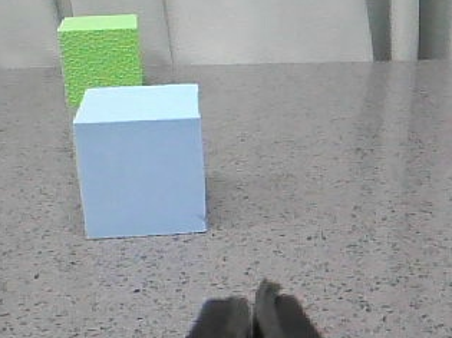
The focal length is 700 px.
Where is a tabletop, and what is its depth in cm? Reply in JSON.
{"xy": [393, 284], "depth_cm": 30.2}
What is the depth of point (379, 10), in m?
0.688
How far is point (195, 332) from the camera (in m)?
0.104
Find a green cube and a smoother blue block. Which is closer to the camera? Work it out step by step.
Green cube: at (99, 55), depth: about 55.0 cm
Smoother blue block: at (142, 161), depth: about 33.5 cm
Compare the depths: 33.5 < 55.0
Closer: smoother blue block
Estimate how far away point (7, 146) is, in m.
0.482
